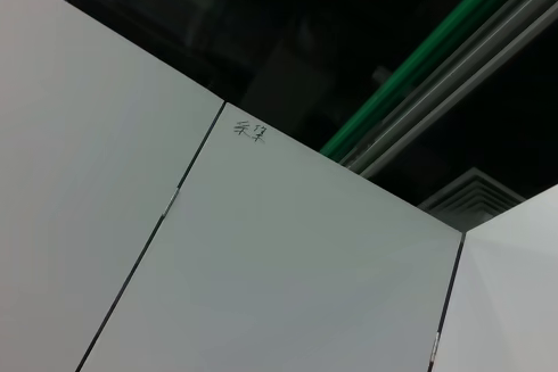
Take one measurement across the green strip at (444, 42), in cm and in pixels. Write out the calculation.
Real size: about 8.8 cm
Edges: (433, 31), (453, 50)
Size in pixels = sqrt((453 - 433)^2 + (50 - 31)^2) = 28 px
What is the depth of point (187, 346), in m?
0.795
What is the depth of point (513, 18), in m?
2.012
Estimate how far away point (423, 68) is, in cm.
232.2
